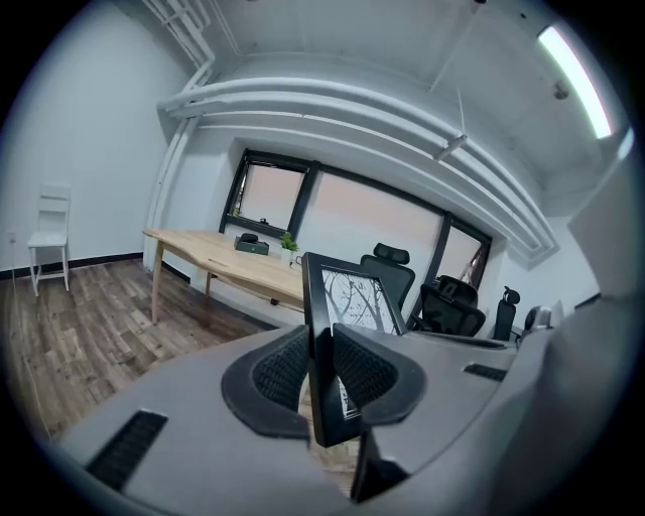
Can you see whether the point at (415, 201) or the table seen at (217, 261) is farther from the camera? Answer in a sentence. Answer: Of the point at (415, 201) and the table seen at (217, 261), the camera is farther from the point at (415, 201).
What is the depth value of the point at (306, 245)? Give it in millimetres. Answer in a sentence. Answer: Looking through the camera, the point at (306, 245) is about 1678 millimetres away.
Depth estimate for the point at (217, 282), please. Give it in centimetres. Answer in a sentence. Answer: The depth of the point at (217, 282) is 158.7 centimetres.
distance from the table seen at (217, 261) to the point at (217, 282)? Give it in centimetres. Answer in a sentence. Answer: distance from the table seen at (217, 261) to the point at (217, 282) is roughly 121.7 centimetres
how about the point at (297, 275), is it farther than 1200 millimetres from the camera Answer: nope
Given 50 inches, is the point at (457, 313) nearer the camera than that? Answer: yep
